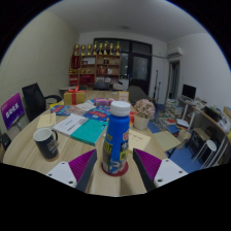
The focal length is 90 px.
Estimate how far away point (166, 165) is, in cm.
7.9
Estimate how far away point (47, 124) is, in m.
0.42
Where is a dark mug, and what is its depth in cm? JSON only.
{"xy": [45, 142], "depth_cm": 20.0}
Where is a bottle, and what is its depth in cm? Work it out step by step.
Pixel: (117, 136)
Endpoints: (105, 137), (128, 138)
Apparent size = √((128 - 105)² + (138 - 137)²) = 23 px
Physical size ≈ 4.8 cm
Distance from the camera = focal length · physical size / apparent size = 90 · 4.8 / 23 = 18.8 cm
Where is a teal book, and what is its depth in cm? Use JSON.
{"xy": [90, 131], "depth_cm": 41.1}
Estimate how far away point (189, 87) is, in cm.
181.9
